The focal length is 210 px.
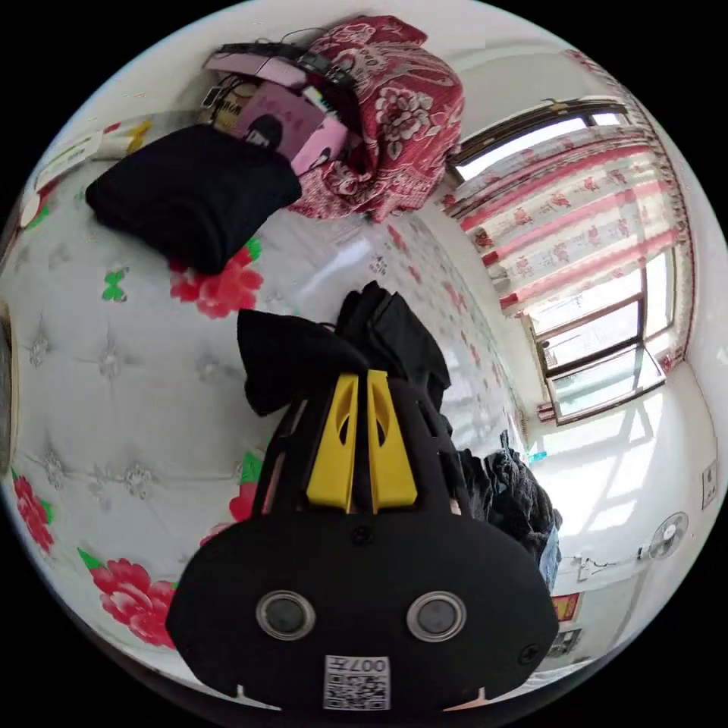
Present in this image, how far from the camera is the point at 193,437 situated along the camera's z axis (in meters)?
0.179

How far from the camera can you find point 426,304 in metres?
0.819

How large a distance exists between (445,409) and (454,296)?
36.76 inches

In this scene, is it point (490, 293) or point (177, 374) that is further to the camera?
point (490, 293)

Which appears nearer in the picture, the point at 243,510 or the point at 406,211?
the point at 243,510

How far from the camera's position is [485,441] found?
0.887 metres

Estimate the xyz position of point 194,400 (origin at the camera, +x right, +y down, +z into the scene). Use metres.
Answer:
(-0.194, 0.034, 0.191)

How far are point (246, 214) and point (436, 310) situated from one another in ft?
2.697

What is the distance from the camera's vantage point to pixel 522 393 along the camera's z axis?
219.3 centimetres

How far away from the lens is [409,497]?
0.199ft

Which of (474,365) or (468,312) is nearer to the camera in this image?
(474,365)

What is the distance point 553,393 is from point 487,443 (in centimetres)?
204.2

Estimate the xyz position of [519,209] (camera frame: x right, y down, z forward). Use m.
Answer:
(1.061, -1.109, 0.992)

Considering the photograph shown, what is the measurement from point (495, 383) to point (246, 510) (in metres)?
1.704

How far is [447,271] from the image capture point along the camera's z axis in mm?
1385

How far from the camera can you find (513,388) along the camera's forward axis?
7.246 ft

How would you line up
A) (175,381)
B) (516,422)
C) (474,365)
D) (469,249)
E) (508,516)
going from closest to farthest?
(175,381), (508,516), (474,365), (469,249), (516,422)

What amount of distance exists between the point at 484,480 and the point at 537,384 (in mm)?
2092

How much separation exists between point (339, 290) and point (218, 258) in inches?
10.35

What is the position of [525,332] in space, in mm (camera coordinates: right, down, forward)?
(1526, -358, 1708)

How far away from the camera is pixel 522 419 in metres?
2.311

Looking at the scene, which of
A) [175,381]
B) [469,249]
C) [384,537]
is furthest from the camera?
[469,249]

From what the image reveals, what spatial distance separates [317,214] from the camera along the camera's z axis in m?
0.455
